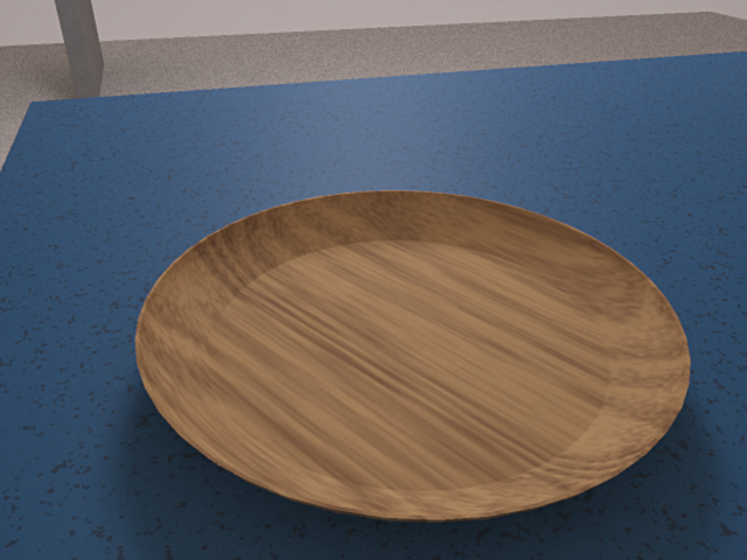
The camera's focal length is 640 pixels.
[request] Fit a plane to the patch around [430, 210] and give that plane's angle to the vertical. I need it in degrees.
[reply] 51
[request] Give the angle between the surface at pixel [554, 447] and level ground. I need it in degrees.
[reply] 1
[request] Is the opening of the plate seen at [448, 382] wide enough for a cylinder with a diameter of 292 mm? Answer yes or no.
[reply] No.
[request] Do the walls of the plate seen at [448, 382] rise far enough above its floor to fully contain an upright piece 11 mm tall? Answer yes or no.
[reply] Yes.
